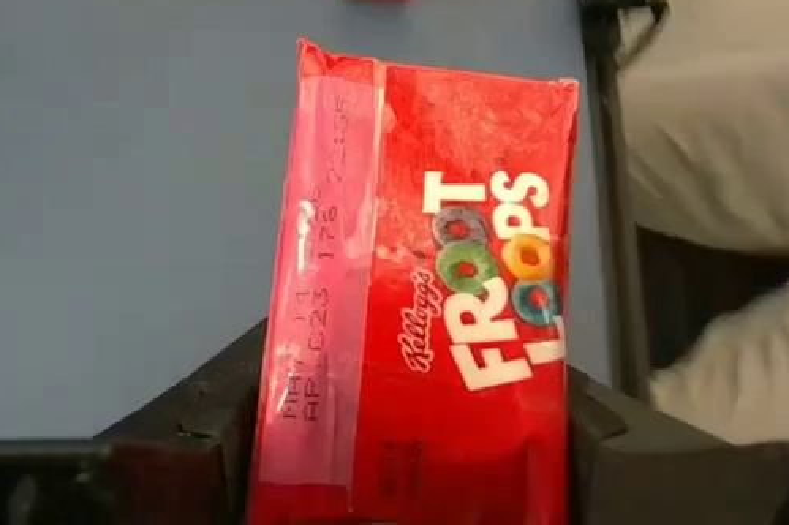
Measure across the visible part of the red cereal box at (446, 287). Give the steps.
Real size ≈ 3.9 cm
Opposite edges: (274, 282), (562, 291)
Apparent size = sqrt((562 - 274)^2 + (291 - 282)^2) = 288 px
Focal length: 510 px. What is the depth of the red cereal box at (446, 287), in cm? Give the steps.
Distance from the camera = focal length * real size / apparent size = 510 * 3.9 / 288 = 6.9 cm
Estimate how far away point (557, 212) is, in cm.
7.1
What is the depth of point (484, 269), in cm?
6.9
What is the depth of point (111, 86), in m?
0.275
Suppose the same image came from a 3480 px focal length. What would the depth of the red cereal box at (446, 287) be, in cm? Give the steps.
Distance from the camera = focal length * real size / apparent size = 3480 * 3.9 / 288 = 47.1 cm
